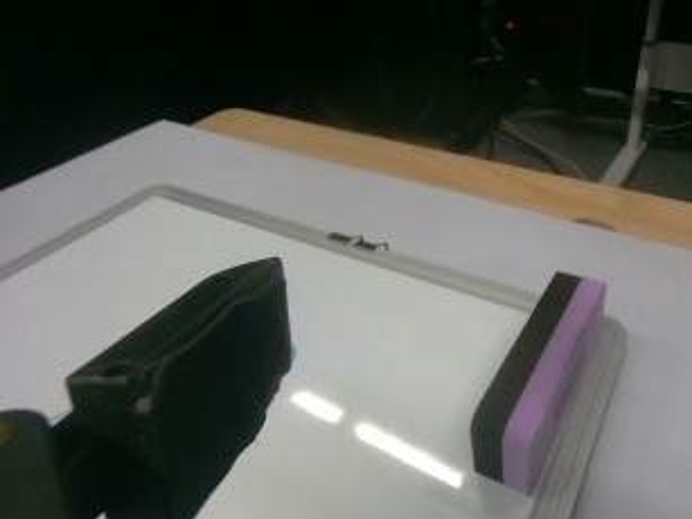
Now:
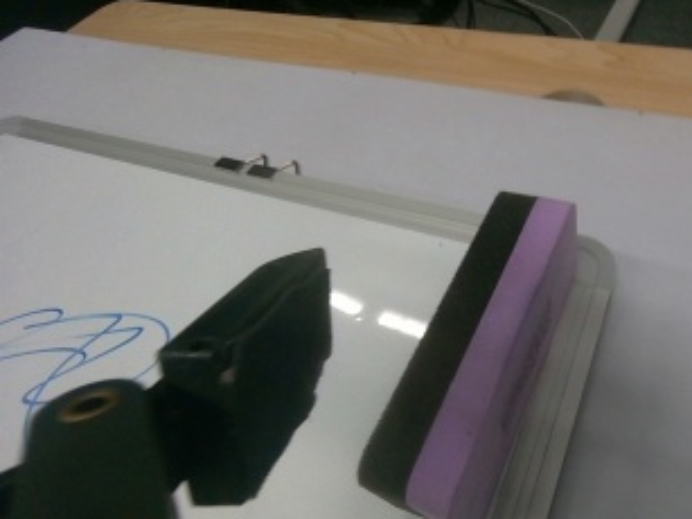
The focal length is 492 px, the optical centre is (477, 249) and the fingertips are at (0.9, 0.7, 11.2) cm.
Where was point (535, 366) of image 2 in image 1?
[575, 386]
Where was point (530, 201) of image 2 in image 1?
[578, 279]
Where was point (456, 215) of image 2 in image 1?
[513, 292]
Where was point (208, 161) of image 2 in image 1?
[322, 234]
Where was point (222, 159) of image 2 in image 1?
[333, 233]
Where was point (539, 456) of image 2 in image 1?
[573, 452]
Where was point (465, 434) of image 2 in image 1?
[541, 403]
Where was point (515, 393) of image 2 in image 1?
[564, 396]
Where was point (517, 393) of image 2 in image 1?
[565, 397]
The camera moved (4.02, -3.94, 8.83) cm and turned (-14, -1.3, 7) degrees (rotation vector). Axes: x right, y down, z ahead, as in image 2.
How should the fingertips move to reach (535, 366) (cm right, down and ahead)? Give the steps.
In image 1: (575, 386)
Lens distortion: small
With the camera's turn undone = (575, 386) rotated by (14, 1.3, -7) degrees = (592, 250)
Shift in y = 250 − 366 = -116 px
Pixels from centre = 250 − 249 = 1 px
Depth = (focal length × move down − pixels from centre × move ahead) ÷ shift = (492 × (-3.94) − 1 × 8.83) ÷ (-116) = (-1938.48 − 8.83) ÷ (-116) = -1947.31 ÷ (-116) = 16.8 cm
Right of the camera = (x − centre x) × depth ÷ focal length = (535 − 477) × 16.8 ÷ 492 = 2.0 cm
Down from the camera = (y − centre y) × depth ÷ focal length = (366 − 249) × 16.8 ÷ 492 = 4.0 cm
From the fingertips = (right, down, depth) − fingertips = (2.0, 4.0, 16.8) − (0.9, 0.7, 11.2) = (1.1, 3.3, 5.6) cm
Would the fingertips close on that exact spot? no
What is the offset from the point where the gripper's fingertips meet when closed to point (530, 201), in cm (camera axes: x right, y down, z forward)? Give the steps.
In image 1: (578, 279)
Lens distortion: small
With the camera's turn undone = (578, 279) rotated by (14, 1.3, -7) degrees = (587, 144)
Shift in x = 587 − 530 = 57 px
Pixels from centre = 587 − 477 = 110 px
Depth = (focal length × move right − pixels from centre × move ahead) ÷ shift = (492 × 4.02 − 110 × 8.83) ÷ 57 = (1977.84 − 971.3) ÷ 57 = 1006.54 ÷ 57 = 17.7 cm
Right of the camera = (x − centre x) × depth ÷ focal length = (530 − 477) × 17.7 ÷ 492 = 1.9 cm
Down from the camera = (y − centre y) × depth ÷ focal length = (201 − 249) × 17.7 ÷ 492 = -1.7 cm
From the fingertips = (right, down, depth) − fingertips = (1.9, -1.7, 17.7) − (0.9, 0.7, 11.2) = (1.0, -2.4, 6.5) cm
Would the fingertips close on that exact spot? no
